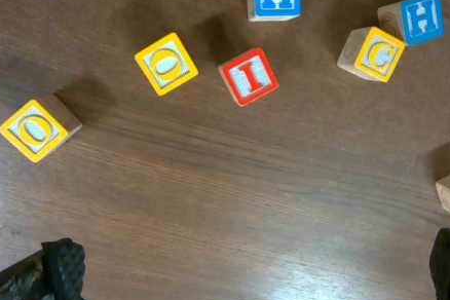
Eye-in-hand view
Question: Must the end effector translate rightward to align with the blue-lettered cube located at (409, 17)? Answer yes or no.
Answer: Yes.

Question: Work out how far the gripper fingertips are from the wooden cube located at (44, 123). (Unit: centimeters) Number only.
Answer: 17.6

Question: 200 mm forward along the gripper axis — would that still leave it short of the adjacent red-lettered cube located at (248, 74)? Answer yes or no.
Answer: No.

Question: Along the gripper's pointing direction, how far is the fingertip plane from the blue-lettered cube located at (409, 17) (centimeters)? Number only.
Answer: 17.5

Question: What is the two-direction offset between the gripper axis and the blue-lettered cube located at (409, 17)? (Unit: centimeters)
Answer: 11.4 right, 4.6 up

